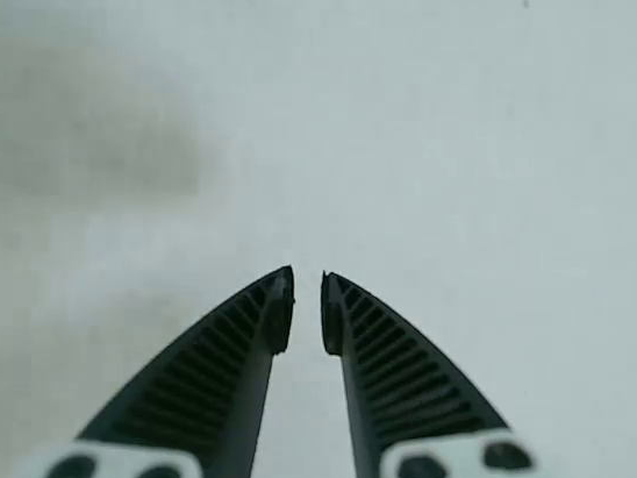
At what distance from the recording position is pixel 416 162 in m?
0.179

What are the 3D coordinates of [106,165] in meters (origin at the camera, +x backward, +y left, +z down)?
(-0.144, 0.057, -0.020)

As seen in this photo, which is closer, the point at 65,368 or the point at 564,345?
the point at 65,368

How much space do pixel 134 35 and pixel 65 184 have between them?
0.043 meters

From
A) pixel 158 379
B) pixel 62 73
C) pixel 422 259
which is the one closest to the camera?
pixel 158 379

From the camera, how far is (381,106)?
0.550 ft

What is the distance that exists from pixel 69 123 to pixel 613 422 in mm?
292

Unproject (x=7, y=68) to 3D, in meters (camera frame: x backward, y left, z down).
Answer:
(-0.128, 0.074, -0.041)

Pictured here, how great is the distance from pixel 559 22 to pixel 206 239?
0.147 meters

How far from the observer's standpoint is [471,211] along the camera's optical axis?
0.641 feet

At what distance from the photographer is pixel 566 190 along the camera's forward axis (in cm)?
21.2

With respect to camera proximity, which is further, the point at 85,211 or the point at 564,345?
the point at 564,345

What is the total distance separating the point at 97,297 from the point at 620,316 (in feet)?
0.768

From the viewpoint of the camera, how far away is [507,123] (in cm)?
19.0

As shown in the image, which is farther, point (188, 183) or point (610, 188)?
point (610, 188)

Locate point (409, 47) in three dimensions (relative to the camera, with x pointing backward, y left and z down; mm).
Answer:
(-166, -29, -61)

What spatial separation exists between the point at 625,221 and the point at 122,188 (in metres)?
0.212

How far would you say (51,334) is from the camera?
152 mm

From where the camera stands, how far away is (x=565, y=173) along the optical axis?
209mm

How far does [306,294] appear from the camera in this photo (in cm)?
18.0

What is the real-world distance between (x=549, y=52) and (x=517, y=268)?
0.084 meters

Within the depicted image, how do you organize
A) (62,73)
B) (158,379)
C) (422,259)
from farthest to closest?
(422,259)
(62,73)
(158,379)

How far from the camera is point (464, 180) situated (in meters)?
0.190
